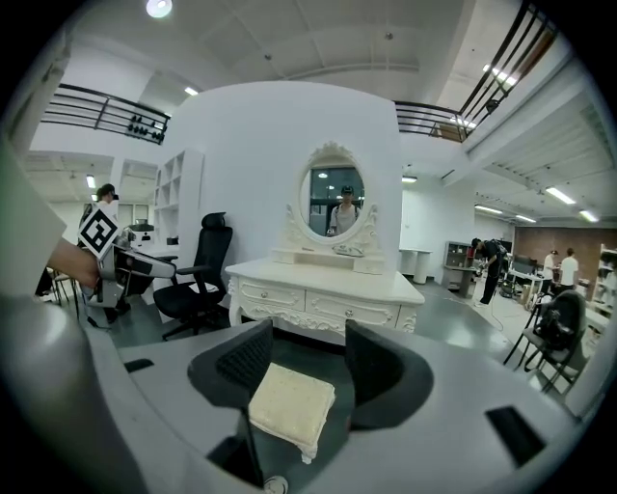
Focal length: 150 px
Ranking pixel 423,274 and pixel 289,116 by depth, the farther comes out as pixel 423,274.
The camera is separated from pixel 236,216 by 4 ft.
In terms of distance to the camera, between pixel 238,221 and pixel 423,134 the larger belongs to pixel 423,134.
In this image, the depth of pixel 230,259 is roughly 4 ft.
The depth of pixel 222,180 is 4 ft.
